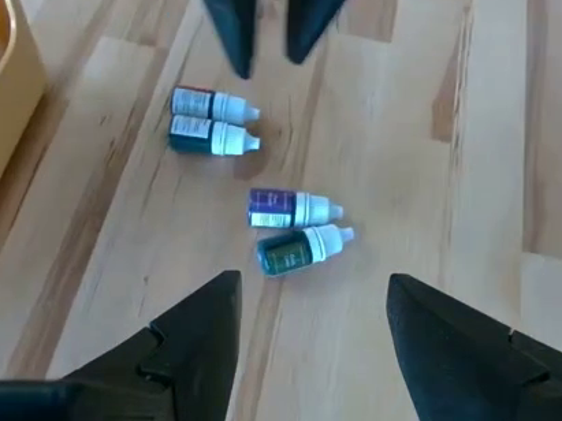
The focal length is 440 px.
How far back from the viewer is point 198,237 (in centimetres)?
23.1

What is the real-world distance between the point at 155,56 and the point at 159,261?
0.13 meters

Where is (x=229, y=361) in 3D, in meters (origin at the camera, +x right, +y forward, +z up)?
(-0.010, 0.088, -0.030)

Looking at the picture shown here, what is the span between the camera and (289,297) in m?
0.22

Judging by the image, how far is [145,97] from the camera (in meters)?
0.26

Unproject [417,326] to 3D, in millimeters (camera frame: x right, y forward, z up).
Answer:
(28, 89, -23)

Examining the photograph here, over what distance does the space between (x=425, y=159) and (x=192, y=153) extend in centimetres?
13.4

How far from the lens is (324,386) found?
20.8 centimetres

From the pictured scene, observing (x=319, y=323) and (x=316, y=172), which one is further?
(x=316, y=172)

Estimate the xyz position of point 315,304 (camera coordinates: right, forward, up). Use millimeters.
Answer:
(17, 222, -47)

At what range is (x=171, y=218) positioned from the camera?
234 millimetres

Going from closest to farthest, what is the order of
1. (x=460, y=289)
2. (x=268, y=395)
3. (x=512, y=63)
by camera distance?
1. (x=268, y=395)
2. (x=460, y=289)
3. (x=512, y=63)

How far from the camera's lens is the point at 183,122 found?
23.4cm

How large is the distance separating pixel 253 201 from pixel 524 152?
0.17 m

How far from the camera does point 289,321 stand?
21.8 cm

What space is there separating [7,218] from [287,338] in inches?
6.18

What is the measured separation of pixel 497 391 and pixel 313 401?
0.16m

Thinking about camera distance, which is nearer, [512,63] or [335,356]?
[335,356]

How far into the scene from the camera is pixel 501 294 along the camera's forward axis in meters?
0.23

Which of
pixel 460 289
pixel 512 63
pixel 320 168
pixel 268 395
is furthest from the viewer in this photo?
pixel 512 63

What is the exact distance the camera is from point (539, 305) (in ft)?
0.75

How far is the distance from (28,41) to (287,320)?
18.6 cm

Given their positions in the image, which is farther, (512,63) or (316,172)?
(512,63)
